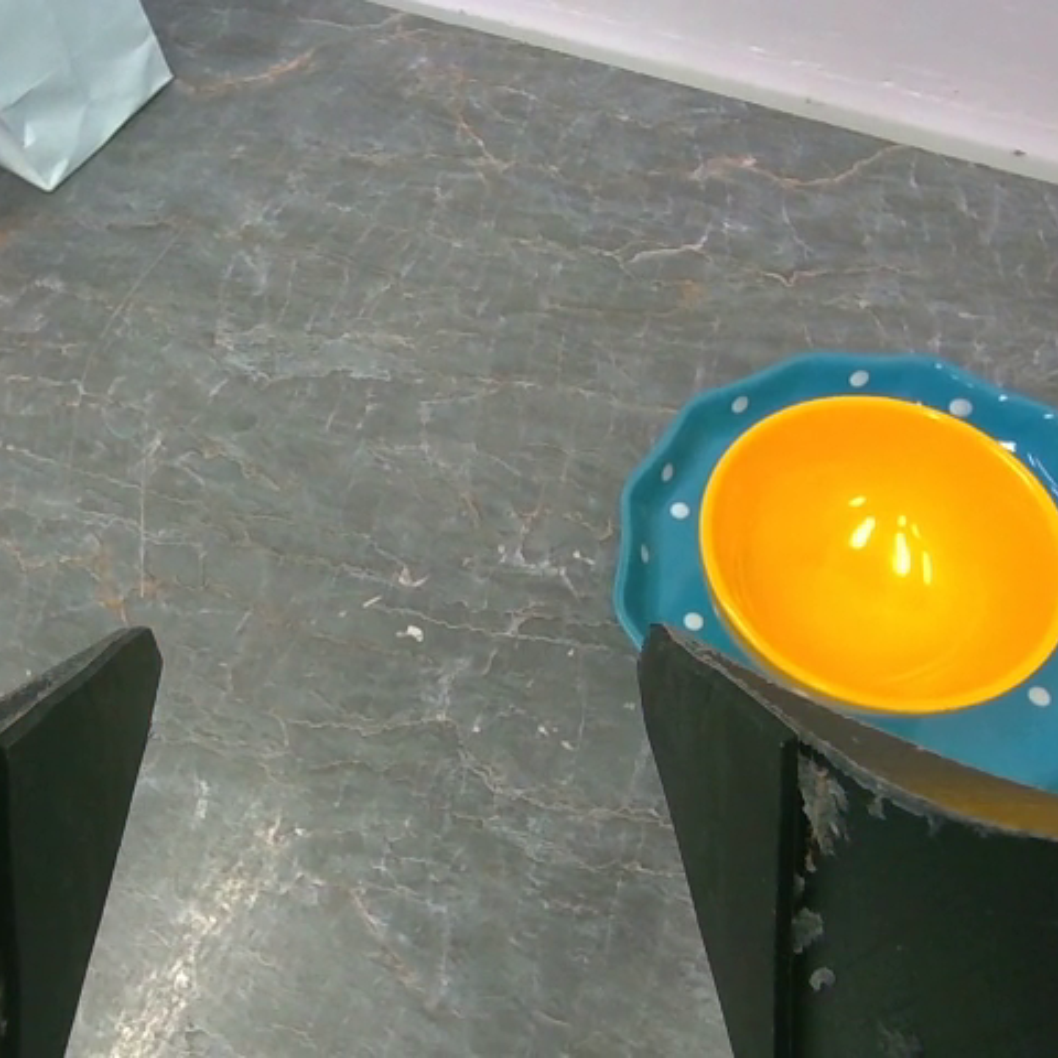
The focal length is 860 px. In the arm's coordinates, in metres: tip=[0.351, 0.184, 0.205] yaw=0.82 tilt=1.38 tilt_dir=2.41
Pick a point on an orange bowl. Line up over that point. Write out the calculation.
Orange bowl: pixel (889, 563)
Where the gripper would land: (466, 842)
Gap right in the picture ≈ 0.153 m
Gap up in the picture ≈ 0.080 m
Picture right, in the arm's axes = (cos(yaw), sin(yaw)) = (cos(0.82), sin(0.82)) = (0.682, 0.731)
Picture up, in the arm's axes = (-sin(yaw), cos(yaw)) = (-0.731, 0.682)
Move = gap right × picture right + gap up × picture up = 0.153 × (0.682, 0.731) + 0.080 × (-0.731, 0.682) = (0.046, 0.166) m
New position = tip + move = (0.351, 0.184) + (0.046, 0.166) = (0.397, 0.350) m
Length of the move = √(0.046² + 0.166²) = 0.172 m
Lined up before the move (within 0.02 m)? 0.172 ≥ 0.02, so no
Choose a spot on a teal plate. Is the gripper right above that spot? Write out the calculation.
Teal plate: pixel (1045, 737)
Where the gripper would land: (466, 842)
Gap right in the picture ≈ 0.202 m
Gap up in the picture ≈ 0.026 m
Picture right, in the arm's axes = (cos(yaw), sin(yaw)) = (cos(0.82), sin(0.82)) = (0.682, 0.731)
Picture up, in the arm's axes = (-sin(yaw), cos(yaw)) = (-0.731, 0.682)
Move = gap right × picture right + gap up × picture up = 0.202 × (0.682, 0.731) + 0.026 × (-0.731, 0.682) = (0.119, 0.165) m
New position = tip + move = (0.351, 0.184) + (0.119, 0.165) = (0.470, 0.349) m
Length of the move = √(0.119² + 0.165²) = 0.203 m
Lined up (within 0.02 m)? 0.203 ≥ 0.02, so no
